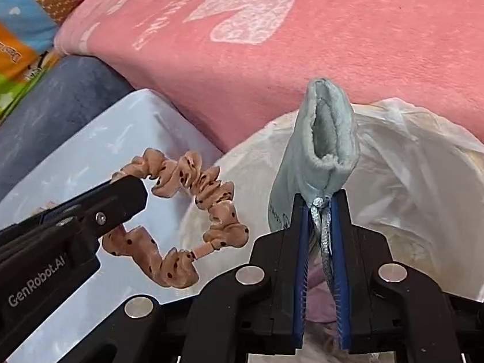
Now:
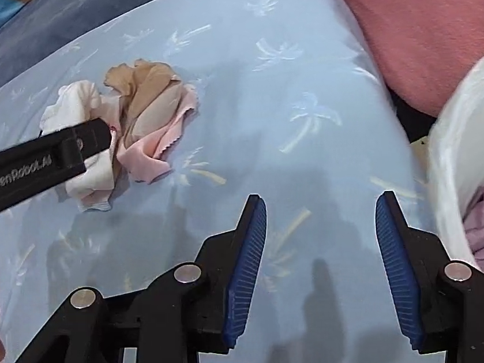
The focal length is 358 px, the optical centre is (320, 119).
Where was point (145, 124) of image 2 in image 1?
hidden
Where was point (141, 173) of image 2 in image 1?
hidden
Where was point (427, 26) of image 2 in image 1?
[236, 124]
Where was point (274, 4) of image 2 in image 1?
[124, 141]
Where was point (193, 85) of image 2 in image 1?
hidden
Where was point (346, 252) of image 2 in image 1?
hidden
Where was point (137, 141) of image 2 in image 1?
hidden
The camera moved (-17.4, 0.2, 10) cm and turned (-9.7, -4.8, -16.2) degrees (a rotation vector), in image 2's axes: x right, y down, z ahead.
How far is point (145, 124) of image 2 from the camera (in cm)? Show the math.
In image 1: hidden, so can't triangulate
Estimated depth ≈ 24.4 cm
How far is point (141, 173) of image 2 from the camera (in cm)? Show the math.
In image 1: hidden, so can't triangulate
Estimated depth ≈ 23.7 cm
